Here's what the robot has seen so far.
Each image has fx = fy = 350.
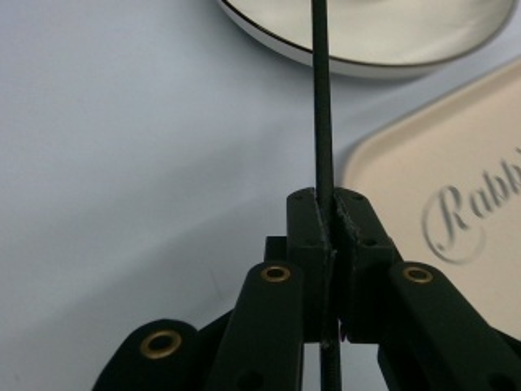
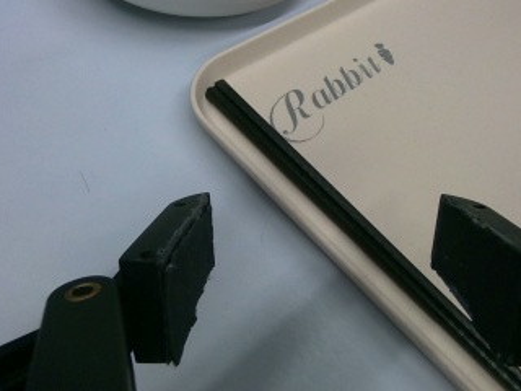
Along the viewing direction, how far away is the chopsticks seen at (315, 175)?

6.5 inches

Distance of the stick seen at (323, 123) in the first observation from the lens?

4.3 inches

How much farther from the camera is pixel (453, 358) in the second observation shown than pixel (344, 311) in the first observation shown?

2.0 inches

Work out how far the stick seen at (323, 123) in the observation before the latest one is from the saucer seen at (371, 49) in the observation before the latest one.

4.2 inches

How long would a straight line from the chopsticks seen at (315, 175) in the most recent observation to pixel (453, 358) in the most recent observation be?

3.7 inches

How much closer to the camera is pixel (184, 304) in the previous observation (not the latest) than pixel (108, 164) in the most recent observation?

1.3 inches

